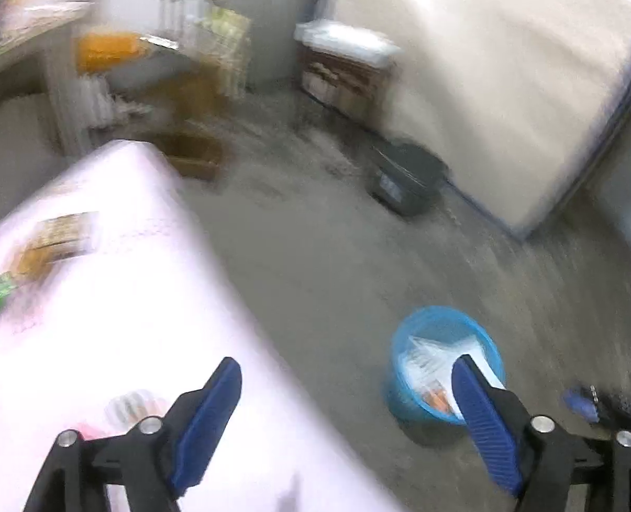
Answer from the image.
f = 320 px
**what depth is the spot at pixel (339,169) at
Use a full sentence.**
The camera is separated from the spot at pixel (339,169) by 131.3 cm.

**At what distance from the camera does the spot at pixel (560,322) appear? Use a full sentence.**
The spot at pixel (560,322) sits 95.7 cm from the camera.

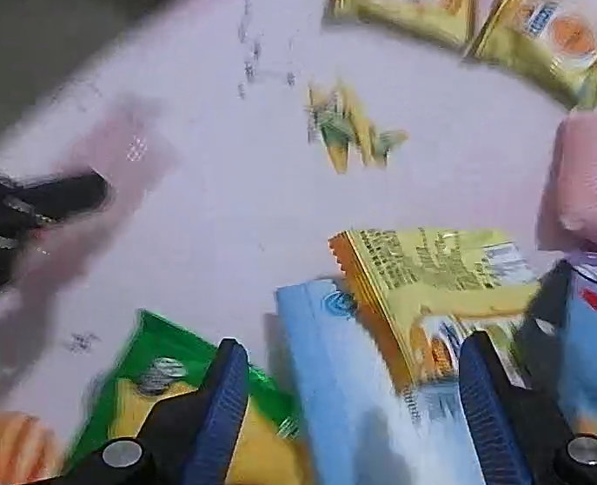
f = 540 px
**what depth is the spot at pixel (310,136) at
Use a full sentence.**
The camera is separated from the spot at pixel (310,136) by 30.7 cm.

**At what distance from the camera does the spot at pixel (17,16) appear? Use a full sentence.**
The spot at pixel (17,16) sits 111.7 cm from the camera.

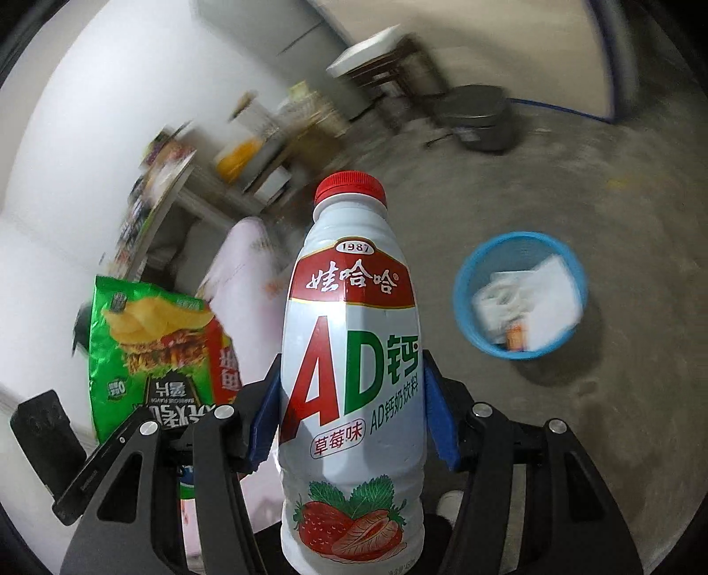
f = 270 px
**what depth is the spot at pixel (121,224) at
Use a full sentence.**
The camera is separated from the spot at pixel (121,224) by 145.9 cm.

**At what distance from the camera does the spot at pixel (338,334) appear? Use a full sentence.**
The spot at pixel (338,334) sits 9.2 cm from the camera.

